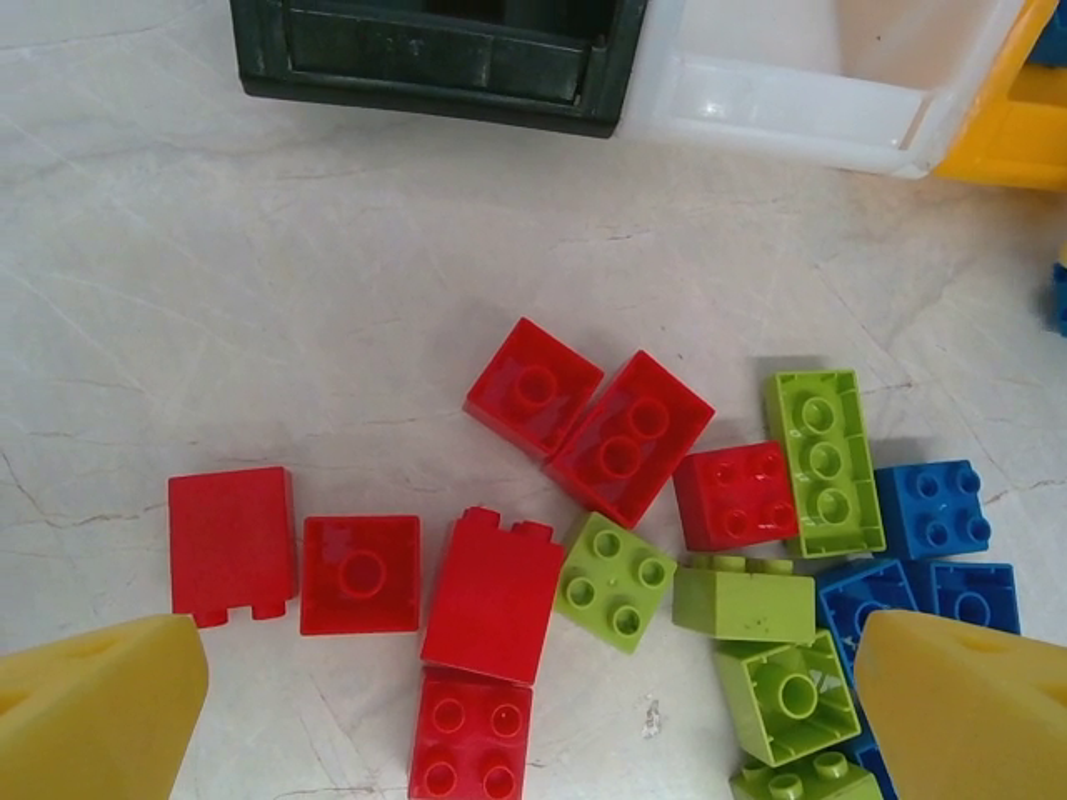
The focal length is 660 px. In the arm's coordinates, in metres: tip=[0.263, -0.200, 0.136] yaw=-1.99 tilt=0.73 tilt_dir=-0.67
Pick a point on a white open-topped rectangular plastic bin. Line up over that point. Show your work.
White open-topped rectangular plastic bin: pixel (854, 84)
Going straight down, the gripper lands at: (457, 612)
Gap right in the picture ≈ 0.130 m
Gap up in the picture ≈ 0.168 m
Picture right, in the arm's axes = (cos(yaw), sin(yaw)) = (cos(-1.99), sin(-1.99)) = (-0.407, -0.913)
Picture up, in the arm's axes = (-sin(yaw), cos(yaw)) = (0.913, -0.407)
Move = gap right · picture right + gap up · picture up = 0.130 · (-0.407, -0.913) + 0.168 · (0.913, -0.407) = (0.100, -0.187) m
New position = tip + move = (0.263, -0.200) + (0.100, -0.187) = (0.363, -0.387) m
Distance to move = √(0.100² + (-0.187)²) = 0.212 m
Lined up already (within 0.02 m)? 0.212 ≥ 0.02, so no
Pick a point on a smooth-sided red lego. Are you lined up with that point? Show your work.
Smooth-sided red lego: pixel (230, 517)
Going straight down, the gripper lands at: (457, 612)
Gap right in the picture ≈ -0.062 m
Gap up in the picture ≈ 0.026 m
Picture right, in the arm's axes = (cos(yaw), sin(yaw)) = (cos(-1.99), sin(-1.99)) = (-0.407, -0.913)
Picture up, in the arm's axes = (-sin(yaw), cos(yaw)) = (0.913, -0.407)
Move = gap right · picture right + gap up · picture up = -0.062 · (-0.407, -0.913) + 0.026 · (0.913, -0.407) = (0.049, 0.046) m
New position = tip + move = (0.263, -0.200) + (0.049, 0.046) = (0.312, -0.154) m
Distance to move = √(0.049² + 0.046²) = 0.067 m
Lined up (within 0.02 m)? 0.067 ≥ 0.02, so no
